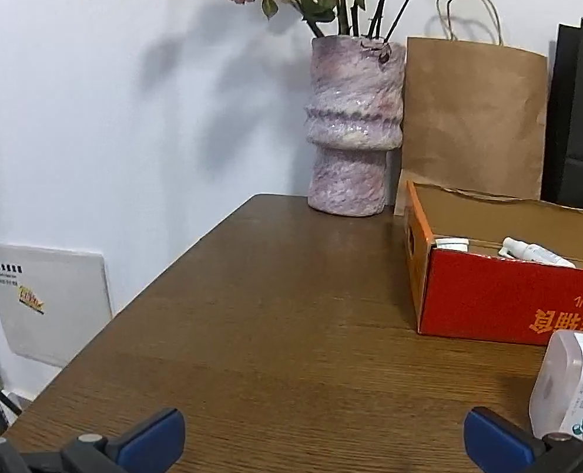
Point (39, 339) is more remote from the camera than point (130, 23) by 30.2cm.
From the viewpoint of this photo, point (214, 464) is 19.7cm away.
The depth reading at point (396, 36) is 61.1cm.
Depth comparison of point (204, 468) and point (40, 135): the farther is point (40, 135).
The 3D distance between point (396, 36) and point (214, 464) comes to 62.4cm.
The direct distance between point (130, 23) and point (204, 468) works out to 75.8cm.
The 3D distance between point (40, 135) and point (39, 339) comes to 53.0cm.
